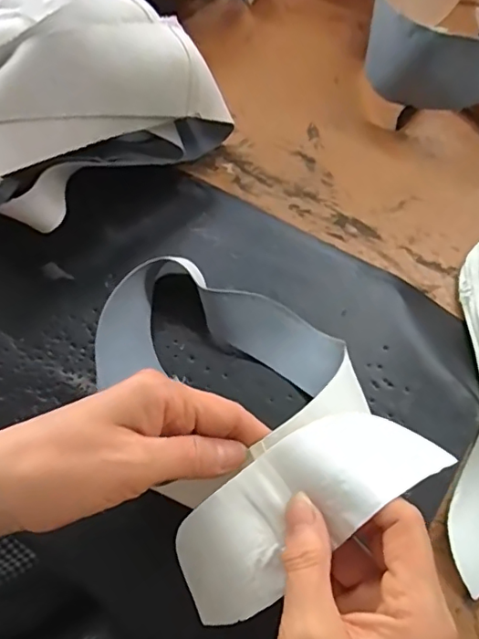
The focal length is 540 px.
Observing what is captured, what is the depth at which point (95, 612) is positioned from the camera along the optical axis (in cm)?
45.6

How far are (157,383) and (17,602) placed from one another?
12.53 inches

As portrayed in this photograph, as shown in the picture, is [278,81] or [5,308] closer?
[5,308]

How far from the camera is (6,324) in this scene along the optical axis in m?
0.42

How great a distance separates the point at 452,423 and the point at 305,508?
0.597ft

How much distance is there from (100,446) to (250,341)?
18.9 cm

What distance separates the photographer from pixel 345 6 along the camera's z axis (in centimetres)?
63.2

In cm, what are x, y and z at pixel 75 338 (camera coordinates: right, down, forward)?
(-12.5, 1.6, 41.6)

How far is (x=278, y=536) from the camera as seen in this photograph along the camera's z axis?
0.800 feet

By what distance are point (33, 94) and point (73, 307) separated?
14.6cm

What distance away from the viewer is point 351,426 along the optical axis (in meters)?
0.25

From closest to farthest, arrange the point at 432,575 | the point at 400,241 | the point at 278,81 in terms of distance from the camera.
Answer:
the point at 432,575, the point at 400,241, the point at 278,81

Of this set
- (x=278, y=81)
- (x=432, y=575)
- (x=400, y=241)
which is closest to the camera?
(x=432, y=575)

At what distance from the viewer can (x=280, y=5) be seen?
2.064ft

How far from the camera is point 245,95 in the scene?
22.06 inches

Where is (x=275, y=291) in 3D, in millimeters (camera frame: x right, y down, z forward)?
(29, -20, 428)

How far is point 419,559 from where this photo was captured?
0.679 feet

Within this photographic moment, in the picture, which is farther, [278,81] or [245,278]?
[278,81]

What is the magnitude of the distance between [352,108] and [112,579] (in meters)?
0.50

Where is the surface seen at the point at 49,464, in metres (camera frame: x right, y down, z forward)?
(-0.078, 0.060, 0.217)

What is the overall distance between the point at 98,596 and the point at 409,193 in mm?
460

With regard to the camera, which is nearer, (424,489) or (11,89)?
(424,489)

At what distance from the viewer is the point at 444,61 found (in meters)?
0.49
